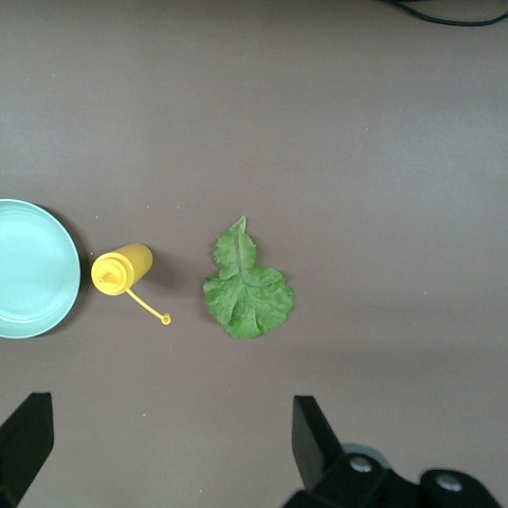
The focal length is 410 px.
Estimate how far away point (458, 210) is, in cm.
56.2
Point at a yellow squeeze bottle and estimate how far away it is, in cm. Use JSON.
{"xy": [122, 271], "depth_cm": 43.8}
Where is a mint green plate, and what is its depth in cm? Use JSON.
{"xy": [11, 268], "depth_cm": 59.1}
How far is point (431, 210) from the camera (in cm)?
56.3
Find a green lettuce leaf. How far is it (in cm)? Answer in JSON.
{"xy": [249, 292], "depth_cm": 57.5}
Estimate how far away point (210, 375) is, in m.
0.607
